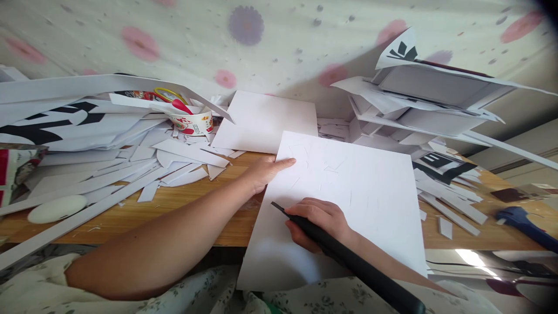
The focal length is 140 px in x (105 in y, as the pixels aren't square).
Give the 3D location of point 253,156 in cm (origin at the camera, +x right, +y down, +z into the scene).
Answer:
(-7.2, 0.3, 38.6)

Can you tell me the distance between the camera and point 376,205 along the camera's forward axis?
0.265m

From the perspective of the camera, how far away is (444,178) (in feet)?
1.363

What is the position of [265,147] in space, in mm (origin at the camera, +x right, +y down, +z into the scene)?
(-40, -31, 406)

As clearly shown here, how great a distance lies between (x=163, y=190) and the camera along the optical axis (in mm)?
268

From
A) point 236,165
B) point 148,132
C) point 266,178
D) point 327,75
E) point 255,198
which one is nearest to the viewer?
point 266,178

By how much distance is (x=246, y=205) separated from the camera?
0.881 ft

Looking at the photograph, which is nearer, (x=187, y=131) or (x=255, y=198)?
(x=255, y=198)

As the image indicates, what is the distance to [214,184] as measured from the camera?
0.967 ft

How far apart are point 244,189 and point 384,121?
1.334 feet

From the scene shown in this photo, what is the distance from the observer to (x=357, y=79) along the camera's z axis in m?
0.407

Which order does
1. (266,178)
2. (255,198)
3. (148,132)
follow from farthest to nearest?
(148,132), (255,198), (266,178)

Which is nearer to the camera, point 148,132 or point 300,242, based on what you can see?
point 300,242

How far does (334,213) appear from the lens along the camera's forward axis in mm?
176

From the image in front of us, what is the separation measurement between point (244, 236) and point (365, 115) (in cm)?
44.5

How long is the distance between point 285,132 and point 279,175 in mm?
121

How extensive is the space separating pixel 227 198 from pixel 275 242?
123 mm

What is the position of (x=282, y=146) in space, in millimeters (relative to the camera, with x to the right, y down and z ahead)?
(8, -25, 280)

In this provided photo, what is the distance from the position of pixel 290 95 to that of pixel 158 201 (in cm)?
58.5

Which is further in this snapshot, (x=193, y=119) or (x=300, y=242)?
(x=193, y=119)

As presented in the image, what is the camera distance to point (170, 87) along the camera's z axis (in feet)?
1.313

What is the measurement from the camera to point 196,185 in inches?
11.29

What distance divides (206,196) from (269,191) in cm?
10.1
